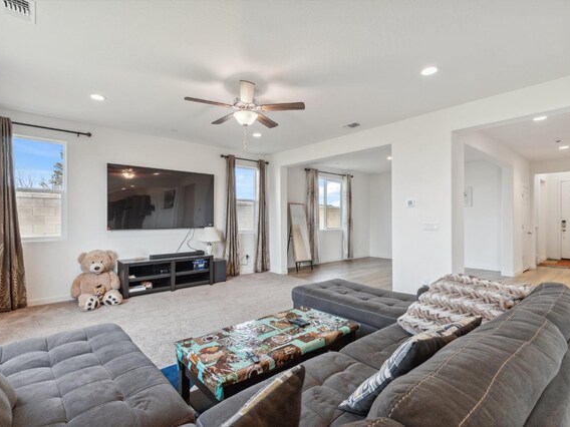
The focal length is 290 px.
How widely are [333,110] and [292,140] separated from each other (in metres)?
1.56

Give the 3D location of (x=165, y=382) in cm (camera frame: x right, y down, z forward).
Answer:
(-57, 80, 132)

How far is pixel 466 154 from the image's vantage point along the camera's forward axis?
5670 millimetres

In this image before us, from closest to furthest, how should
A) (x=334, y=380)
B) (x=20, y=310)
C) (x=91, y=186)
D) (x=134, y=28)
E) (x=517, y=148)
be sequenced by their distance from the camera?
(x=334, y=380)
(x=134, y=28)
(x=20, y=310)
(x=91, y=186)
(x=517, y=148)

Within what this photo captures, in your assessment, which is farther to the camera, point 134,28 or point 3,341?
point 3,341

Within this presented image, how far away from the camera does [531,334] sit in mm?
1005

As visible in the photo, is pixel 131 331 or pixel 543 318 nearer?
pixel 543 318

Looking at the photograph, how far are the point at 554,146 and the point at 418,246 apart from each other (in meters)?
4.01

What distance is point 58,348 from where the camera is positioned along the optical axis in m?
1.62

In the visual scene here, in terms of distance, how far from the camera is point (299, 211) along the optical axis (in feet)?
23.2

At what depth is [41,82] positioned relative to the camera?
293 cm

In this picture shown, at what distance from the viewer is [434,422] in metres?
0.63

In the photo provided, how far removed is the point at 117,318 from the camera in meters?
3.37

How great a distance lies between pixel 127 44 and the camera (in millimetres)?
2310

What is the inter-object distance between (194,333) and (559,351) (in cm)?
283

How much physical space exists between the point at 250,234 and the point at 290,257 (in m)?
1.26

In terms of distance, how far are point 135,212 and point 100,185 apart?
655 mm

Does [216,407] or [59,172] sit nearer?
[216,407]

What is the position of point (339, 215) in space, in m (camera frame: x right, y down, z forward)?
(1.56, 0.04, 8.28)

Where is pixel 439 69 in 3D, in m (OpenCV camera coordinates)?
(1.47, -1.38, 2.80)

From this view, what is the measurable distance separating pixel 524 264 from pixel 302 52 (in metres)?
6.91

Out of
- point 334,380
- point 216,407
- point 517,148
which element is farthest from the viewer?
point 517,148

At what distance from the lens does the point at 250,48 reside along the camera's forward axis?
239cm
